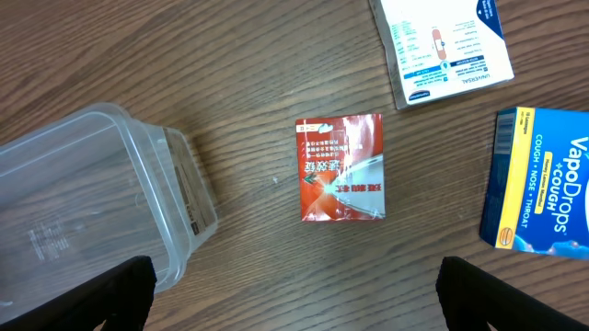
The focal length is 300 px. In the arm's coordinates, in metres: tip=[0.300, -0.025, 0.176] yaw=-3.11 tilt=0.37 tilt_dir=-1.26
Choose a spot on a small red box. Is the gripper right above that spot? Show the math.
Small red box: pixel (338, 141)
Where the gripper would land: (312, 192)
Gap right in the image ≈ 0.020 m
Gap up in the image ≈ 0.042 m
Image right, in the arm's axes = (cos(yaw), sin(yaw)) = (cos(-3.11), sin(-3.11)) = (-1.000, -0.032)
Image up, in the arm's axes = (-sin(yaw), cos(yaw)) = (0.032, -1.000)
Move = gap right × image right + gap up × image up = 0.020 × (-1.000, -0.032) + 0.042 × (0.032, -1.000) = (-0.019, -0.043) m
New position = tip + move = (0.300, -0.025) + (-0.019, -0.043) = (0.281, -0.068) m
Length of the move = √((-0.019)² + (-0.043)²) = 0.047 m
Lined up (within 0.02 m)? 0.047 ≥ 0.02, so no
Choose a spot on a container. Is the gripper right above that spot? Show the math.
Container: pixel (107, 200)
Where the gripper would land: (312, 192)
Gap right in the image ≈ -0.216 m
Gap up in the image ≈ -0.020 m
Image right, in the arm's axes = (cos(yaw), sin(yaw)) = (cos(-3.11), sin(-3.11)) = (-1.000, -0.032)
Image up, in the arm's axes = (-sin(yaw), cos(yaw)) = (0.032, -1.000)
Move = gap right × image right + gap up × image up = -0.216 × (-1.000, -0.032) + (-0.020) × (0.032, -1.000) = (0.215, 0.027) m
New position = tip + move = (0.300, -0.025) + (0.215, 0.027) = (0.515, 0.002) m
Length of the move = √(0.215² + 0.027²) = 0.217 m
Lined up (within 0.02 m)? 0.217 ≥ 0.02, so no
